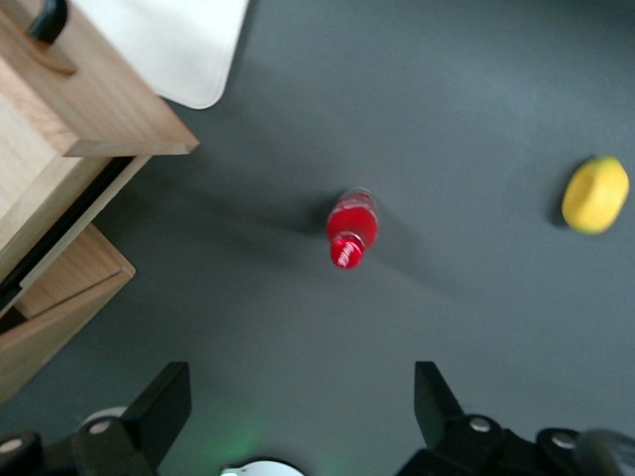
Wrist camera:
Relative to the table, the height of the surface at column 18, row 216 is 27.3 cm.
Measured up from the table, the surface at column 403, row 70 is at 0.0 cm.
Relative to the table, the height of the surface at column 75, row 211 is 22.7 cm.
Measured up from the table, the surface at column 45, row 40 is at 26.0 cm.
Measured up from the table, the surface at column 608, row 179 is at 4.5 cm.
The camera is 49.4 cm above the table.
